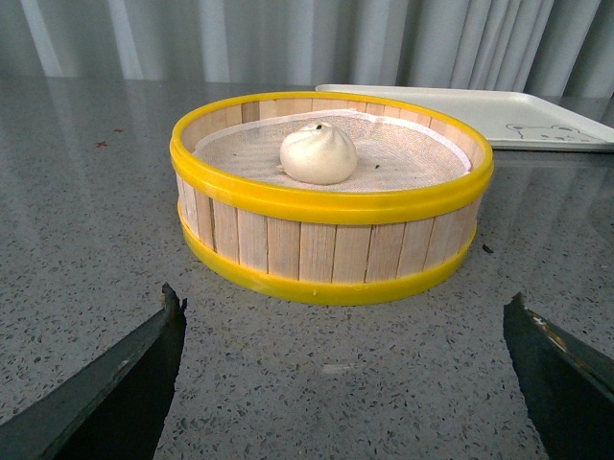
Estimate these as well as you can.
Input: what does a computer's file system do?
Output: It organizes how files are stored on a drive and found again.
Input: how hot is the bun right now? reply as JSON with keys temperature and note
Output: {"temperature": null, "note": "can't tell the temperature from a photo"}
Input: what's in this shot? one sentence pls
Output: A white bun sits in a round wooden steamer basket with yellow rims on a speckled grey table, with a white tray-like object behind it and dark gripper fingers at the bottom corners.
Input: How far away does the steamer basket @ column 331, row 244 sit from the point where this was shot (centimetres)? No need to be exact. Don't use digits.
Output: Nineteen centimetres.
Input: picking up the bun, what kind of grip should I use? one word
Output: Gentle
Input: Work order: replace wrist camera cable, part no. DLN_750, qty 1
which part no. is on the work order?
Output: The part number is DLN_750.
